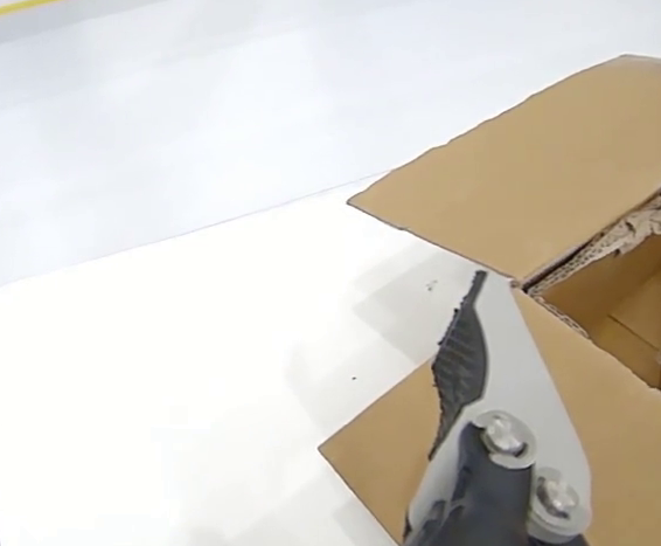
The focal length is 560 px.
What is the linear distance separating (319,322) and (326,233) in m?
0.256

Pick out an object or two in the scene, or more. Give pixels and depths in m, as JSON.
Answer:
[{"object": "white worktop", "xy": [183, 439], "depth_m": 0.988}]

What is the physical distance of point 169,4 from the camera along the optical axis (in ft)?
7.607

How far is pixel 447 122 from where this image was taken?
1805 mm

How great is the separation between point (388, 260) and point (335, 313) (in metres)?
0.202

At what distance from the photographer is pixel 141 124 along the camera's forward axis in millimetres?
1702

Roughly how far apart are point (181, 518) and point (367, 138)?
120.2 centimetres

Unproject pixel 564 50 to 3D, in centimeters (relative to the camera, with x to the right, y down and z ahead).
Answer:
(80.9, -77.9, 215.6)

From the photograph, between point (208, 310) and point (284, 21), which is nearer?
point (208, 310)

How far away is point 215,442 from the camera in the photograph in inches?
38.97

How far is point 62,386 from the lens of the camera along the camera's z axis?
102.9 cm

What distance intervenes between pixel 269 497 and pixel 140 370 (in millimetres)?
350

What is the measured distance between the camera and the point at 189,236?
52.36 inches

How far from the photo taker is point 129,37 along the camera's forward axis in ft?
6.879

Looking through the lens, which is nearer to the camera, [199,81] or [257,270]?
[257,270]

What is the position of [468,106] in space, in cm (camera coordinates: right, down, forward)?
(42.3, -51.7, 187.3)

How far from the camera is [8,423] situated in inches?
37.75

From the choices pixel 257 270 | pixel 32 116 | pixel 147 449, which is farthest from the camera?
pixel 32 116
